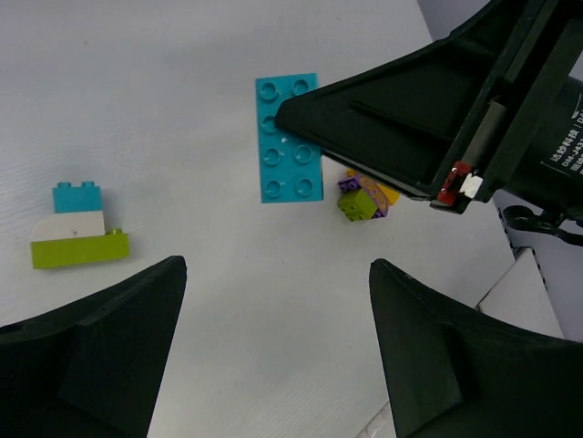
What about the green brick at (355, 204), within 40 centimeters of the jaw tips? Reply YES or NO. -> YES.
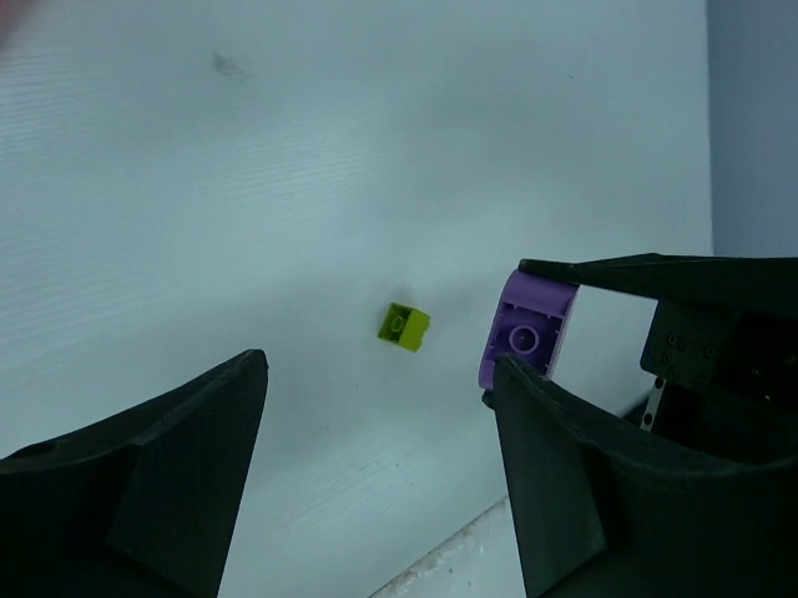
What about the purple brick at (533, 312), within 19 centimeters of the jaw tips? Reply YES or NO. -> YES.
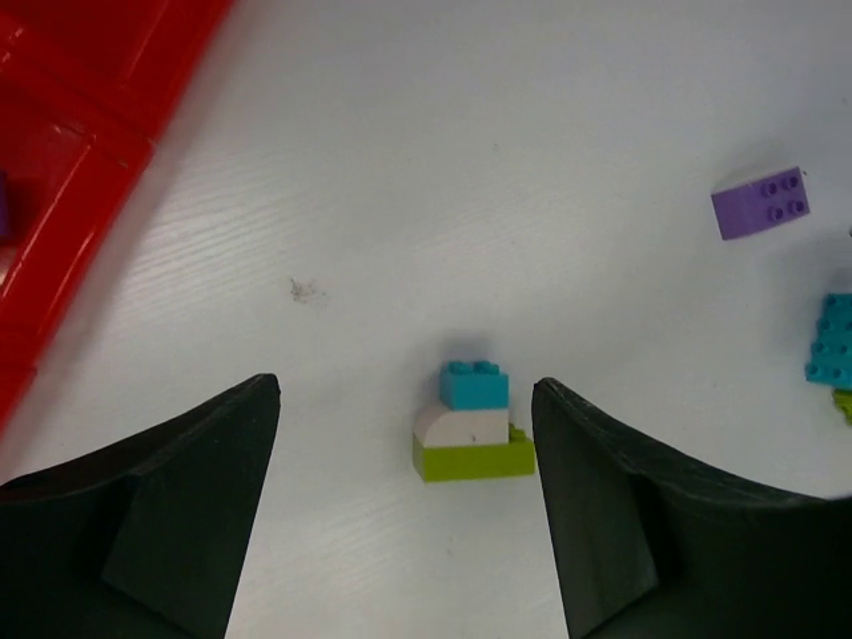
What about the red tray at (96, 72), within 40 centimeters of the jaw tips? Reply YES or NO. -> YES.
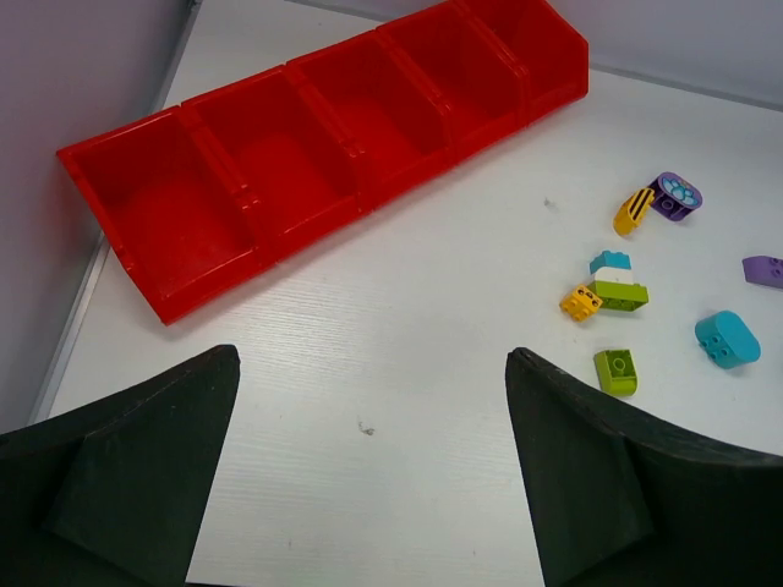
What about the lime green lego at (618, 379), within 20 centimeters of the jaw tips? Reply YES or NO. -> NO.
